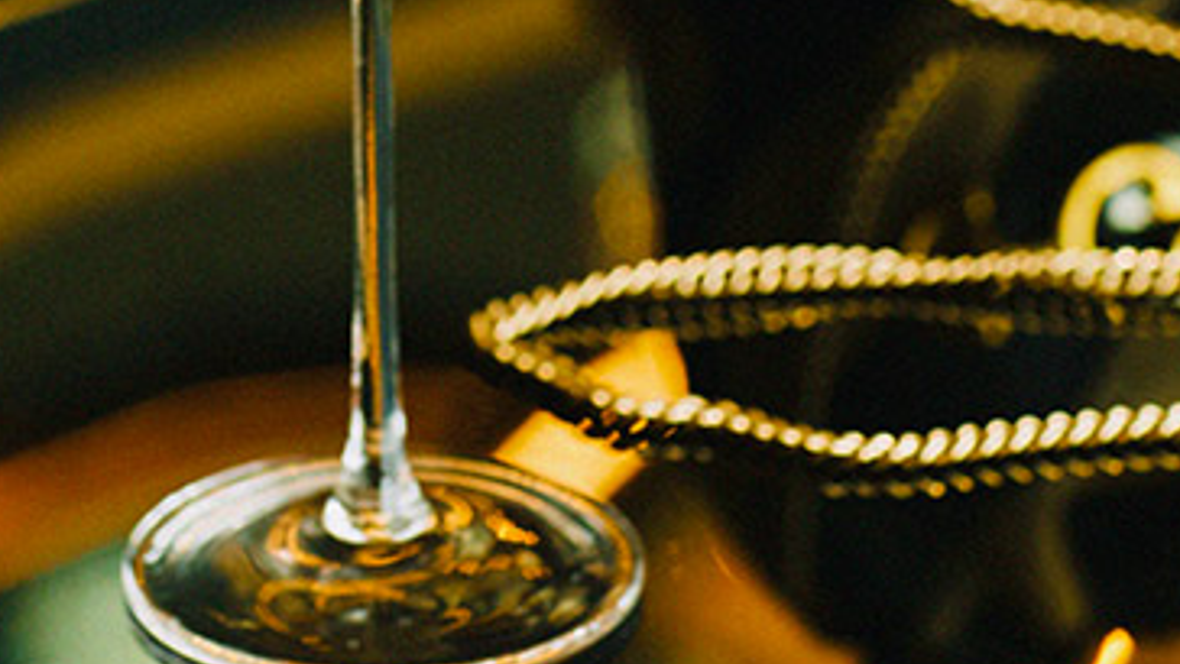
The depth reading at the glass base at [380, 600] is 26 inches.
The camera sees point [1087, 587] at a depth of 26 inches.
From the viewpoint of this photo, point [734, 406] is 28 inches away.
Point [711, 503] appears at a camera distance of 27 inches.
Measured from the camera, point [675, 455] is 27 inches away.
